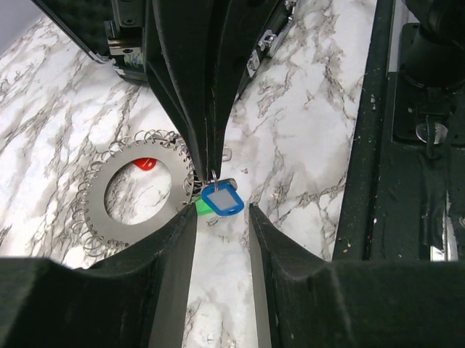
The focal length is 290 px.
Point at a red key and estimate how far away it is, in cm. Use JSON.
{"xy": [144, 163], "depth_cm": 35.6}
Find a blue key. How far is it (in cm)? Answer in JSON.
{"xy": [225, 201], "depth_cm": 19.6}
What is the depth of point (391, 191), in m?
0.280
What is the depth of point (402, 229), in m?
0.260
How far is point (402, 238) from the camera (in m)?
0.257
